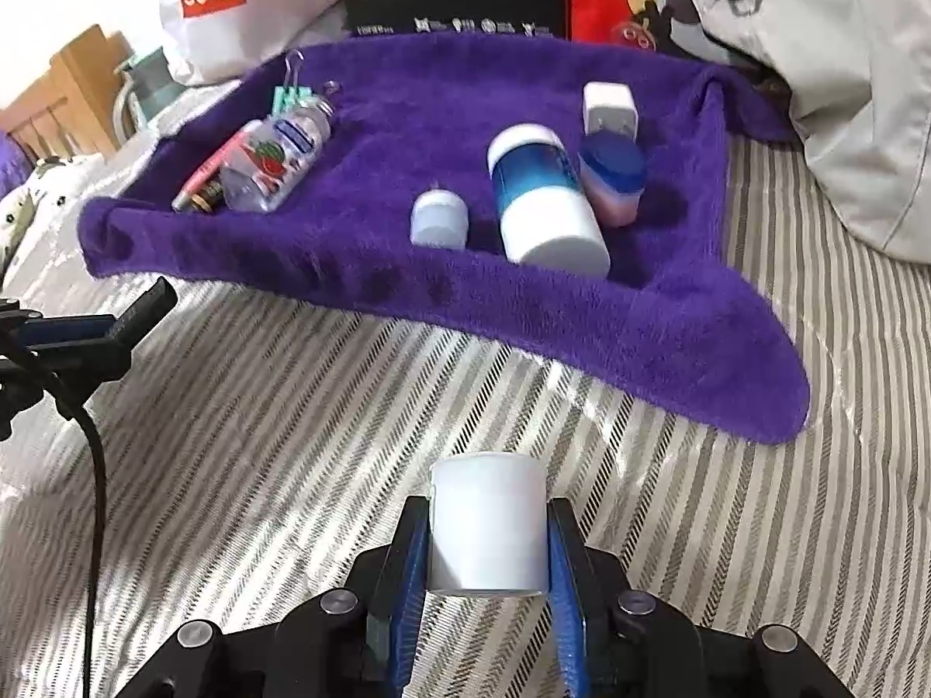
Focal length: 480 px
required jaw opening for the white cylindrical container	0.027 m.
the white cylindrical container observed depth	0.102 m.
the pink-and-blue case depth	0.168 m.
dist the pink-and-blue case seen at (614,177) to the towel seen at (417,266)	0.085 m.
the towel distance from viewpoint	0.156 m.
